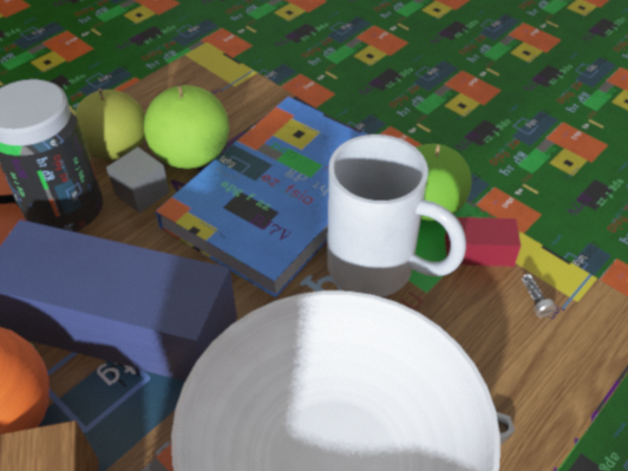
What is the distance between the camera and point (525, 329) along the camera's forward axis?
512 millimetres

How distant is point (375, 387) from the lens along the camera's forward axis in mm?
475

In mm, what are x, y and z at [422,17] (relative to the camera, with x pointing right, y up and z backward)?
(319, 644, -2102)

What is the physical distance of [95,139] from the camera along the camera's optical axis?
58.8cm

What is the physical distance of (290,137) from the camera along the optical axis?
61.2 cm

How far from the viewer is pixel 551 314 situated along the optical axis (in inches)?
20.48

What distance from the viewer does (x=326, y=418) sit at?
1.526 feet

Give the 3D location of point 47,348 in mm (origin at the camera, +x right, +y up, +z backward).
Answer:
(-185, -79, -504)

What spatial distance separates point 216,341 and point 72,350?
119 millimetres

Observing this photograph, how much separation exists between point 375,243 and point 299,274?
0.281 feet

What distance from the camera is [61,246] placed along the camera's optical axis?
0.488 m

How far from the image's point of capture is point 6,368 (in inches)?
16.40

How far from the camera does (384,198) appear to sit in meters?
0.537

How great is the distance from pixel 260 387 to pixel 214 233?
0.132 metres

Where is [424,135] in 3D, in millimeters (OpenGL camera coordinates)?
(274, 249, -1771)
